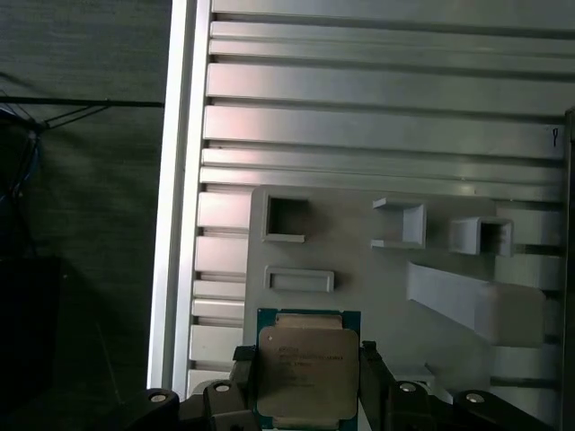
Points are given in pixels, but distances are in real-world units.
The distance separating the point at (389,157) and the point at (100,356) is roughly one hundred twenty centimetres.
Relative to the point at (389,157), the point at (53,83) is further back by eighty-nine centimetres.
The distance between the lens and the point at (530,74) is thirty-three centimetres.
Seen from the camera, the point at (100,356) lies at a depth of one hundred sixteen centimetres.
